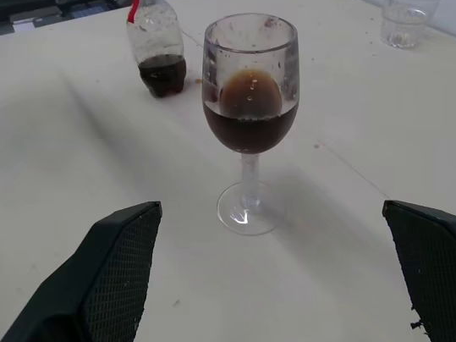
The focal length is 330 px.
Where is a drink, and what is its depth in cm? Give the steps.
Pixel: (162, 71)
Endpoints: (143, 80), (186, 69)
Size in the image = √((186 - 143)² + (80 - 69)²) = 44 px
Physical size ≈ 5.7 cm
Depth = focal length · physical size / size in the image = 330 · 5.7 / 44 = 42.8 cm
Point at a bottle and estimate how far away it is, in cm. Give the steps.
Pixel: (154, 31)
Endpoints: (130, 41), (179, 28)
Size in the image = √((179 - 130)² + (41 - 28)²) = 51 px
Physical size ≈ 6.2 cm
Depth = focal length · physical size / size in the image = 330 · 6.2 / 51 = 40.1 cm
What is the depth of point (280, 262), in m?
0.285
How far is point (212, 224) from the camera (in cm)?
31.0
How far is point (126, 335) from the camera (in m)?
0.074
